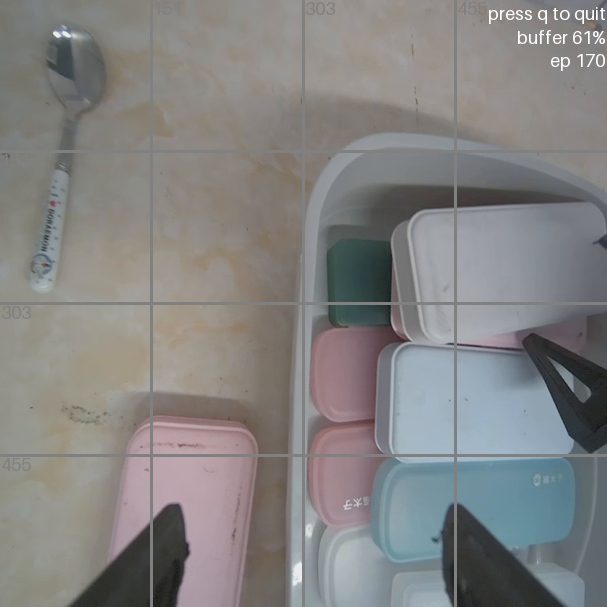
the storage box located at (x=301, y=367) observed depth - 20.3 centimeters
